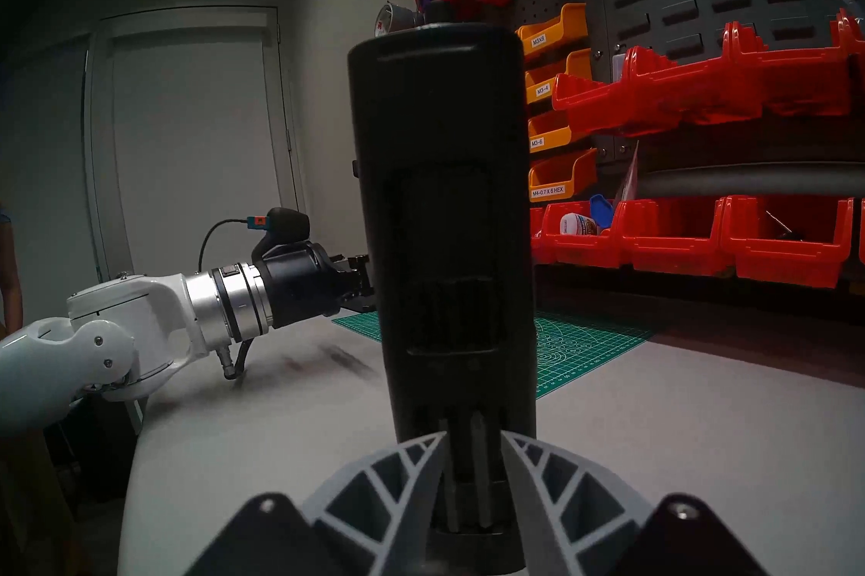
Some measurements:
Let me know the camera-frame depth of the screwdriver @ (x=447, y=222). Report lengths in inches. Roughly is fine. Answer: 4 in
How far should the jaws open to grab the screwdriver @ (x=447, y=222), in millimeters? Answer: 50 mm
